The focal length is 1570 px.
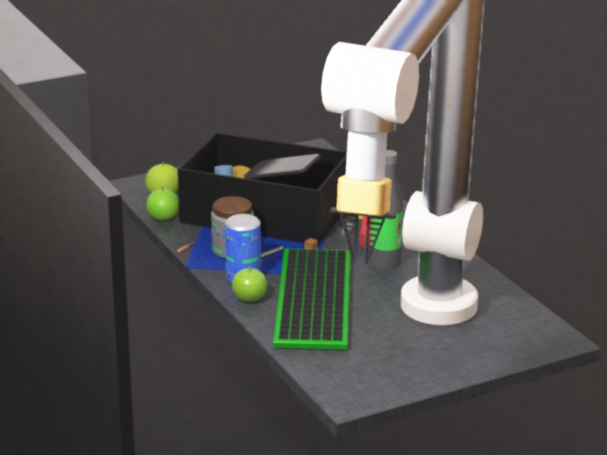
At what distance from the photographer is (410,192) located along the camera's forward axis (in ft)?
16.03

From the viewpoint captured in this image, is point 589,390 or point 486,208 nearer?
point 589,390

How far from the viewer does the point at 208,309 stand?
4.22 meters

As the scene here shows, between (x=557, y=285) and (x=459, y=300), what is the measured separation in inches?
61.38

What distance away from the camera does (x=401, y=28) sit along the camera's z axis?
241.1cm

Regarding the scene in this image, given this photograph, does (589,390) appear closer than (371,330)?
No

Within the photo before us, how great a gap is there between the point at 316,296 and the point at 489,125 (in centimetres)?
259.2

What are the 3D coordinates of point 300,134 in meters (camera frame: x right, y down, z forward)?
(-0.009, -0.313, 5.287)

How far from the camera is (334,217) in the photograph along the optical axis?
3.19 m

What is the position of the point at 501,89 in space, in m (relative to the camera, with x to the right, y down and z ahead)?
(0.714, -0.500, 5.670)

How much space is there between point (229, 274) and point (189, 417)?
879 millimetres

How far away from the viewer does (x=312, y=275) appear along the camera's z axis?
9.727ft

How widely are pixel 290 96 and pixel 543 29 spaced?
124.2 cm

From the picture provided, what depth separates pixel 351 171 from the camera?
2379 mm

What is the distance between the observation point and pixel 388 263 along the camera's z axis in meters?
3.02

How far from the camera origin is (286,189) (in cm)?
308.1

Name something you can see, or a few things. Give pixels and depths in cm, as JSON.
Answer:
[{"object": "can", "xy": [242, 244], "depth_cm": 292.1}, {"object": "phone", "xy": [282, 166], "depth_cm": 317.1}]

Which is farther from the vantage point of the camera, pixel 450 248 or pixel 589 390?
pixel 589 390
